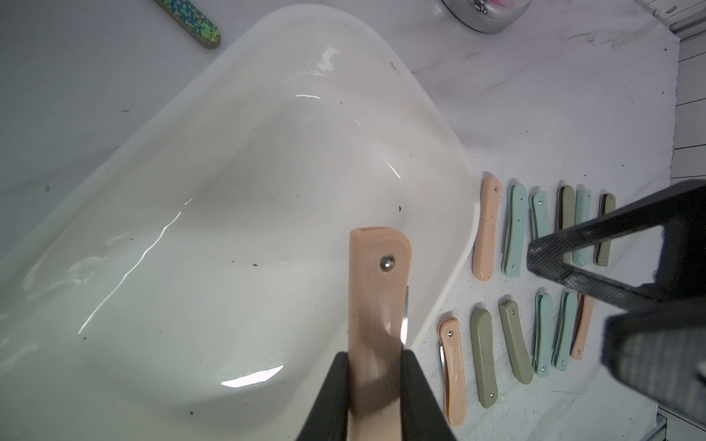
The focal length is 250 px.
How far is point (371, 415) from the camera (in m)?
0.077
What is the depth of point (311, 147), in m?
0.178
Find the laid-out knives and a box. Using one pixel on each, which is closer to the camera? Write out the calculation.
Laid-out knives: pixel (485, 229), depth ≈ 25.0 cm
Box: pixel (191, 229), depth ≈ 14.9 cm
Comparison: 14.9 < 25.0
Closer: box
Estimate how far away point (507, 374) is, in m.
0.291
